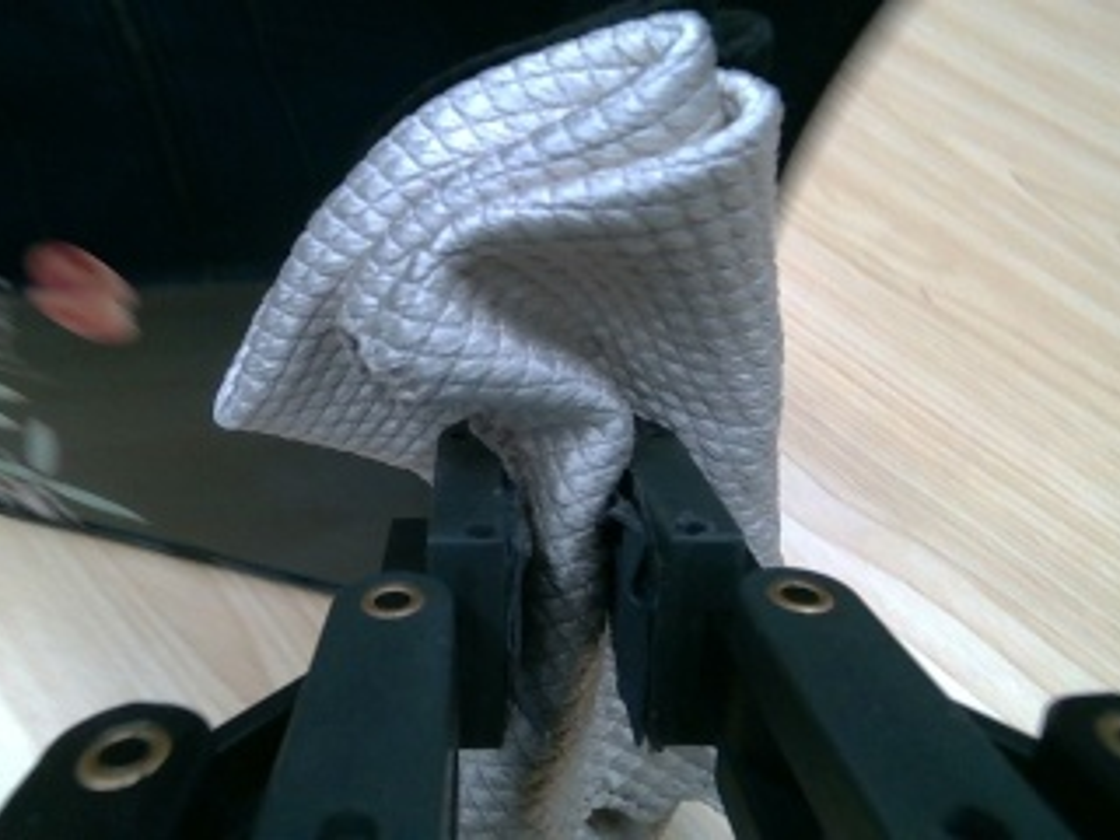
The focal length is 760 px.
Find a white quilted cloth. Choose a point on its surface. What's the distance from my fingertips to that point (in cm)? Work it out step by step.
Where the fingertips would meet: pixel (548, 464), depth ≈ 11.2 cm
White quilted cloth: pixel (523, 288), depth ≈ 8.2 cm
Ahead = object depth - fingertip depth = 8.2 - 11.2 = -3.0 cm
Right of the fingertips ≈ -0.5 cm
Down from the fingertips ≈ -2.1 cm
Distance = sqrt(ahead^2 + right^2 + down^2) = sqrt((-3.0)^2 + (-0.5)^2 + (-2.1)^2) = 3.7 cm
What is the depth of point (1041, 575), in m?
0.188
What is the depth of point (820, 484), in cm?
19.7
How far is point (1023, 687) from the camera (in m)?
0.173
